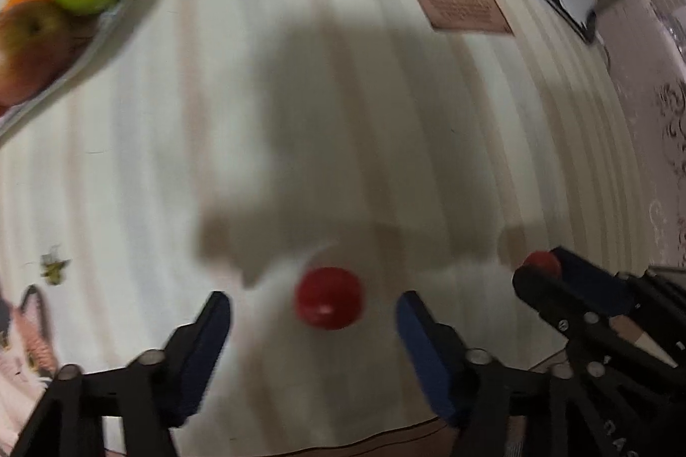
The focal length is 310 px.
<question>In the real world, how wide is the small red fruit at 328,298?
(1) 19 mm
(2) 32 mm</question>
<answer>2</answer>
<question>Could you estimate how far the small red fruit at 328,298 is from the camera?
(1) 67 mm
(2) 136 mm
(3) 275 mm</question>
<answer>2</answer>
